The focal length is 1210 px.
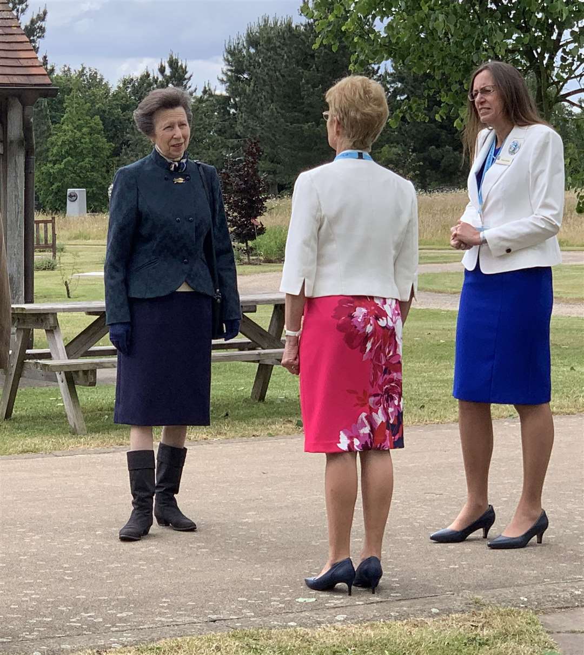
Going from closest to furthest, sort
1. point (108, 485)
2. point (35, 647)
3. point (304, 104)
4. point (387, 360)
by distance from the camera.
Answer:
point (35, 647)
point (387, 360)
point (108, 485)
point (304, 104)

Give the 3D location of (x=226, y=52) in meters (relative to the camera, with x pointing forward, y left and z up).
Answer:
(73.19, 3.95, 16.65)

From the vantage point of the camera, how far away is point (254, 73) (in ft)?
205

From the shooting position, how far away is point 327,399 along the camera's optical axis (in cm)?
445

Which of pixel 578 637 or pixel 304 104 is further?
pixel 304 104

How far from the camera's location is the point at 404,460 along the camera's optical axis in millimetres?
7113

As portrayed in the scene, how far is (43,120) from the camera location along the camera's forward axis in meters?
70.0

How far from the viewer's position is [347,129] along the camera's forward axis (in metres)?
4.50

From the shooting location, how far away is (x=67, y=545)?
5.14m

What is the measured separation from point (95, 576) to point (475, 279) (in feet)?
6.58

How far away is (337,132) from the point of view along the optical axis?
454 centimetres

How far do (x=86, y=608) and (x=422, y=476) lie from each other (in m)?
2.84

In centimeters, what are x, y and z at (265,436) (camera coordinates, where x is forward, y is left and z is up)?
(819, 18, -74)

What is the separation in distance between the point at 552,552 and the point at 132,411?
6.31ft

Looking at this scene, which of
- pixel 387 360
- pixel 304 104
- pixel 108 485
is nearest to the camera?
pixel 387 360

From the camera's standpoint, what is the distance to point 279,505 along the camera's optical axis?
5.95 m

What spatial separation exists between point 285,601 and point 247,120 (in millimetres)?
59029

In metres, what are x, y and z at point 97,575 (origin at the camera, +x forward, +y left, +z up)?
(4.66, 0.75, -0.96)

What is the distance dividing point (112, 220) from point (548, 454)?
215 centimetres

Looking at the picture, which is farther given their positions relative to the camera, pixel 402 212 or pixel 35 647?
pixel 402 212

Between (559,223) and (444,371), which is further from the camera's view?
(444,371)

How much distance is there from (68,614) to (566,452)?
13.2ft

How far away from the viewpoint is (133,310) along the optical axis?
535cm
